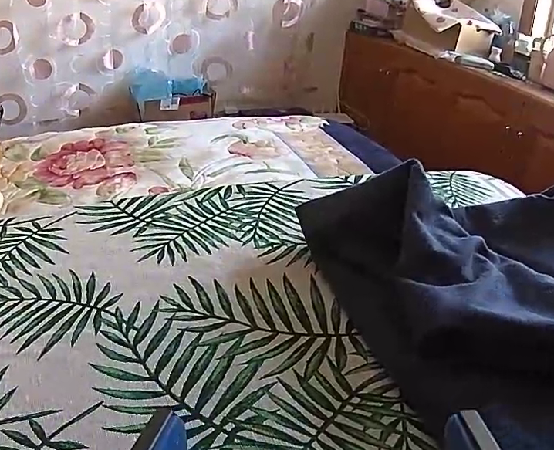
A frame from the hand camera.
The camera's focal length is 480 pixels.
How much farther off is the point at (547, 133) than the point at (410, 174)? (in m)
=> 0.96m
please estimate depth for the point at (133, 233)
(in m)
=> 0.35m
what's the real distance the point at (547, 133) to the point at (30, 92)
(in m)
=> 1.91m
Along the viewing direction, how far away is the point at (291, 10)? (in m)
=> 1.99m
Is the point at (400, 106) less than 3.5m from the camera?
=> yes
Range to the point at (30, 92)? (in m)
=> 1.75m
